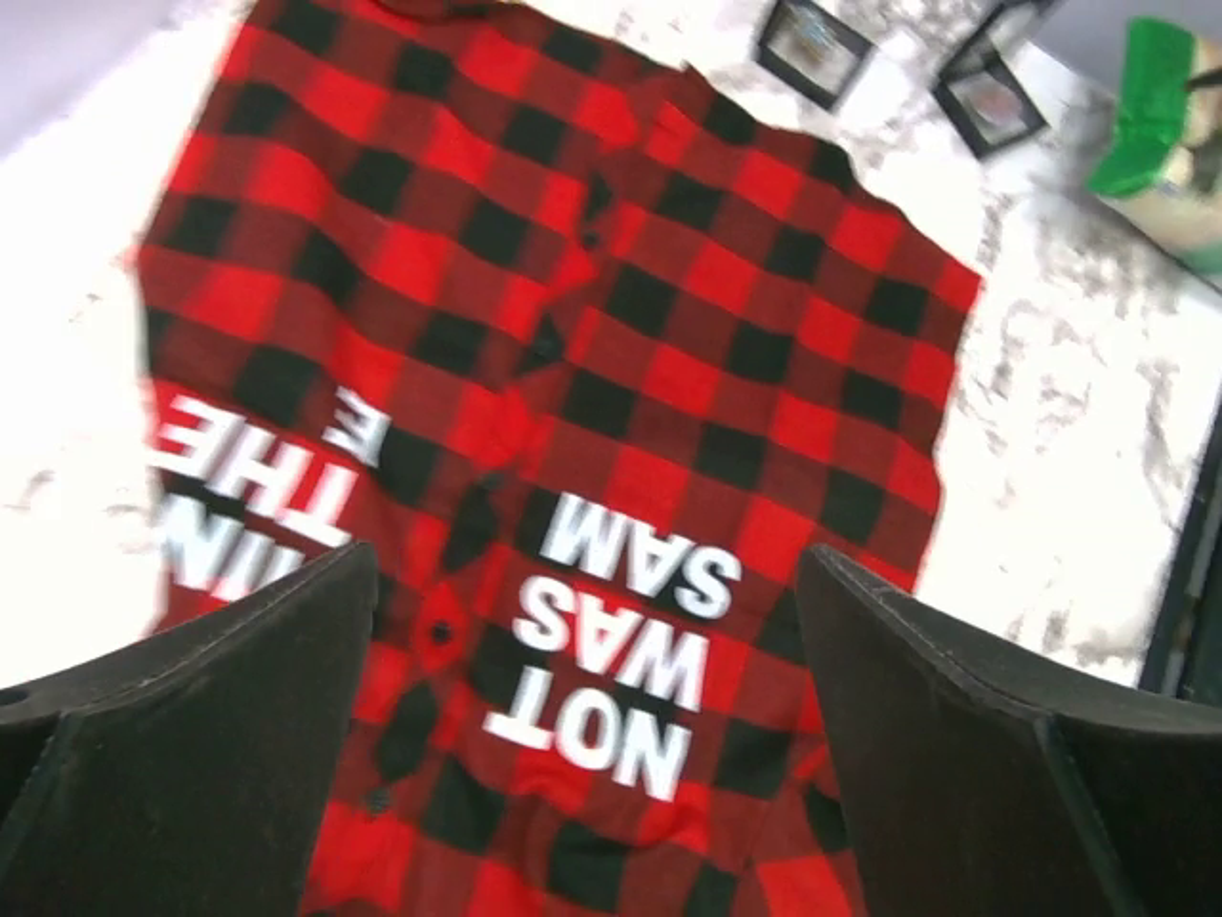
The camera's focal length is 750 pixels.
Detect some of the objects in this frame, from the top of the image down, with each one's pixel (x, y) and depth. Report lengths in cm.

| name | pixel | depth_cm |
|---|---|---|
| black square frame | [848, 39] | 53.9 |
| black square frame | [961, 115] | 54.8 |
| red black plaid shirt | [514, 304] | 42.6 |

